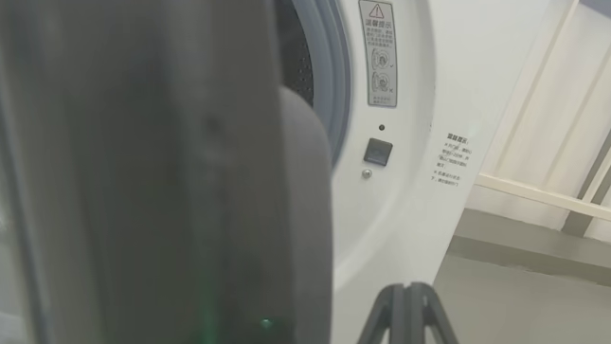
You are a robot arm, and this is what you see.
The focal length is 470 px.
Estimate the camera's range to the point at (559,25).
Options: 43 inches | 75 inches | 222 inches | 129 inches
43 inches
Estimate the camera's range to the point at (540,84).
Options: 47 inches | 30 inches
47 inches
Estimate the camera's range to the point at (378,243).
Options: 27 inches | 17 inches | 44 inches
17 inches
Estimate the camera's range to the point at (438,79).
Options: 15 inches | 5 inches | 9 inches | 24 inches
15 inches
